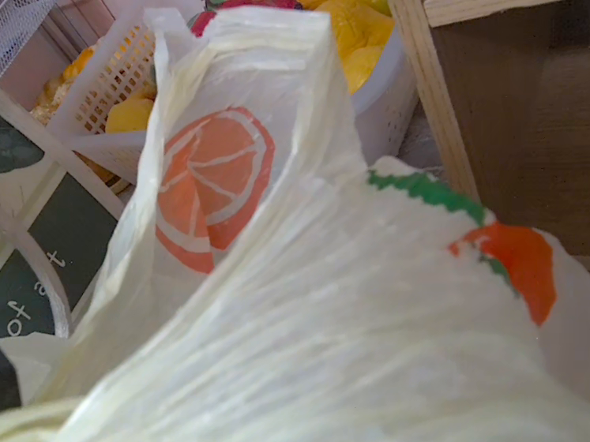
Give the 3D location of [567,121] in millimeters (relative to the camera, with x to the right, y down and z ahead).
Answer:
(146, -51, 355)

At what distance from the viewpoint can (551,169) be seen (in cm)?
34.0

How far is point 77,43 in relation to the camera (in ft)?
2.556

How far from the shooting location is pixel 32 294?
312 millimetres

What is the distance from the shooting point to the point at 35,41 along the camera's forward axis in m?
0.712

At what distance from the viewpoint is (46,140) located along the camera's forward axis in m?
0.316

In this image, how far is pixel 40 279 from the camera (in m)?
0.304

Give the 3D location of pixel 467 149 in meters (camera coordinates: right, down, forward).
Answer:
(0.071, -0.029, 0.268)

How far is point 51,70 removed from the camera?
29.03 inches

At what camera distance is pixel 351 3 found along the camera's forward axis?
0.443 metres

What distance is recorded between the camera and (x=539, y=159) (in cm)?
34.7
